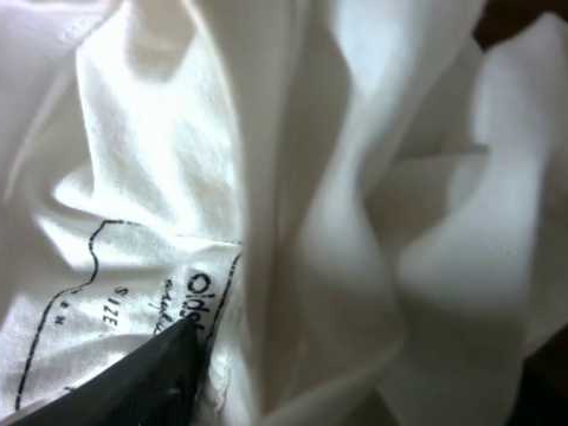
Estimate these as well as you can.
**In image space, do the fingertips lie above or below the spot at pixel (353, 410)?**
above

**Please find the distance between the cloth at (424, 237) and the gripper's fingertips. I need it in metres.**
0.038 m

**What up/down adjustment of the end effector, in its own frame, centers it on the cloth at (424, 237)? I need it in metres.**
0.028 m up

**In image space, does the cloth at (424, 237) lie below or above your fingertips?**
above

